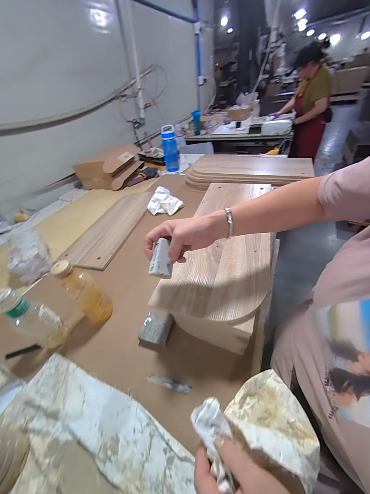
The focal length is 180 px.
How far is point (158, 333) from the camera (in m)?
0.45
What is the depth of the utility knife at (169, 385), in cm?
38.3
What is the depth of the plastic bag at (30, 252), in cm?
68.9
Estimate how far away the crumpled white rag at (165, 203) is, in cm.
89.2
